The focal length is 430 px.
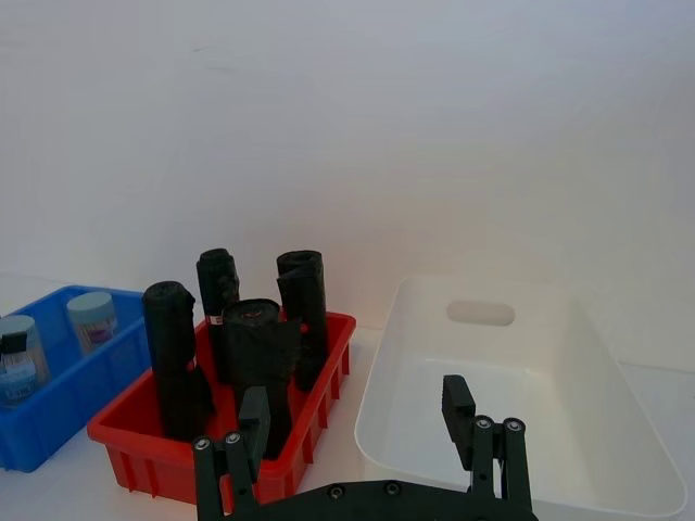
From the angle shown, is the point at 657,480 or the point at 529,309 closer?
the point at 657,480

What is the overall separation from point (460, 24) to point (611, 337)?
1.373 feet

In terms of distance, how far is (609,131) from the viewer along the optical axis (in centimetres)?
44.0

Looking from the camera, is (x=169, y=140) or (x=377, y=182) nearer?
(x=377, y=182)

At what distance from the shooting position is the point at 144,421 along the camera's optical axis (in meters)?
0.401

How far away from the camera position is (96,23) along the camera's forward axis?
55.1 centimetres

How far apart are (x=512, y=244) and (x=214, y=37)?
1.451 ft

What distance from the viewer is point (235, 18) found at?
499mm

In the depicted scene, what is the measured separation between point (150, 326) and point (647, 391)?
0.549 metres

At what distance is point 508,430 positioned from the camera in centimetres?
14.0

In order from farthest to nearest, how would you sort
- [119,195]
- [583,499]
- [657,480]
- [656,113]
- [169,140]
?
[119,195] → [169,140] → [656,113] → [583,499] → [657,480]

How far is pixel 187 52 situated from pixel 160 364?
389 millimetres

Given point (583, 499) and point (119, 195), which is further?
point (119, 195)

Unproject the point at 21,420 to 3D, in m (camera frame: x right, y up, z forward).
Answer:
(-0.283, -0.139, 0.369)

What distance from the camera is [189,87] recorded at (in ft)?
1.815

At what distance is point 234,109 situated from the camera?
549 mm

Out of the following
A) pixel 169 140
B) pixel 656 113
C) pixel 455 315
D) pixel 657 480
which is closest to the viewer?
pixel 657 480

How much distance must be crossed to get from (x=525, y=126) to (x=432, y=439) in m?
0.345

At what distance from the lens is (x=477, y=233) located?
52.9cm

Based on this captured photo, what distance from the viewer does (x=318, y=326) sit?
1.504 feet

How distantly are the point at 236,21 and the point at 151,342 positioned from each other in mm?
379

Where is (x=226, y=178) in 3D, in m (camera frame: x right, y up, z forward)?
(-0.167, 0.115, 0.596)

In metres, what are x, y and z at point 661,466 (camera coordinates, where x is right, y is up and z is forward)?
(0.199, -0.130, 0.268)
